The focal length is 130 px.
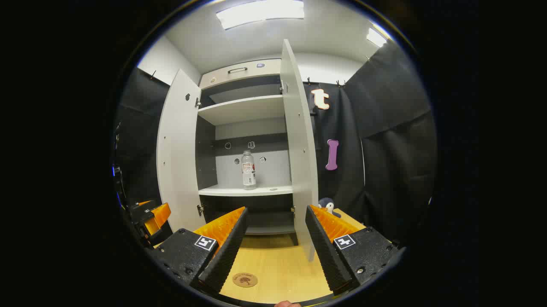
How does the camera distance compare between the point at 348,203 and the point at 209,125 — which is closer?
the point at 209,125

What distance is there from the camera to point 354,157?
3.440 feet

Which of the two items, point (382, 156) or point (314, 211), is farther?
point (382, 156)

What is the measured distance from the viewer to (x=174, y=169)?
0.403m

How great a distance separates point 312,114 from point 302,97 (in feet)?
2.886

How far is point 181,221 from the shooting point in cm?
37.8

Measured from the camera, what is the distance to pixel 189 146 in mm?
513

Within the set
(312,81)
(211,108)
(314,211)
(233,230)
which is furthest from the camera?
(312,81)

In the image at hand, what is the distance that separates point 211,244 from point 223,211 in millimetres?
835

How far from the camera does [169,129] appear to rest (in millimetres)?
355

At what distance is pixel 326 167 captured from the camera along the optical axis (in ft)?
3.489

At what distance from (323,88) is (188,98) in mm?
1252

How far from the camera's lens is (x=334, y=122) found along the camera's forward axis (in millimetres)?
1057

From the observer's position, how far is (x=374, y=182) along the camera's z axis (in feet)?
2.942

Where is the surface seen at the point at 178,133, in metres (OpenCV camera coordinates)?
(-0.413, -0.150, 0.421)

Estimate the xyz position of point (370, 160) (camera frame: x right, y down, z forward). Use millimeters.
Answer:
(897, -35, 940)

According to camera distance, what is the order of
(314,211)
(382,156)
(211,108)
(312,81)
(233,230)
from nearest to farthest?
(233,230)
(314,211)
(211,108)
(382,156)
(312,81)

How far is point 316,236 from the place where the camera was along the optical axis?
97 millimetres

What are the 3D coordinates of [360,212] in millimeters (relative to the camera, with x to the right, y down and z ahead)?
(928, 599, 1033)

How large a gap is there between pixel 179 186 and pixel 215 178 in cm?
36.8

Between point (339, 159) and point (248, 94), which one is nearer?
point (248, 94)

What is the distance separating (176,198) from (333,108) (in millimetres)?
1421

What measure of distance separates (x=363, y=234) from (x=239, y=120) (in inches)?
33.88
